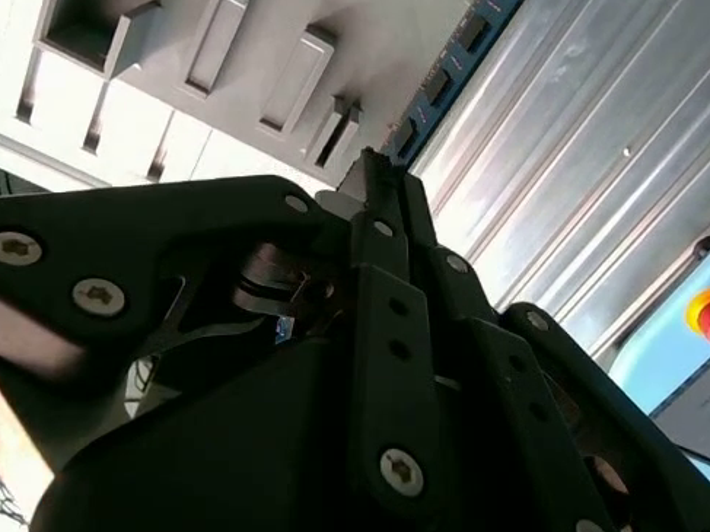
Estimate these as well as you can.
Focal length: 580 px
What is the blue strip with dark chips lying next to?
A ridged silver metal surface

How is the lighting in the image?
Bright and overexposed in places, with the gripper dark

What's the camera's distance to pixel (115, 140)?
~33.0 centimetres

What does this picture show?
A black robot gripper reaches over a workspace with a grey slotted fixture, a blue circuit board with dark chips and a ridged metal surface.

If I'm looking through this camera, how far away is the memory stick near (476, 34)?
~16.3 centimetres

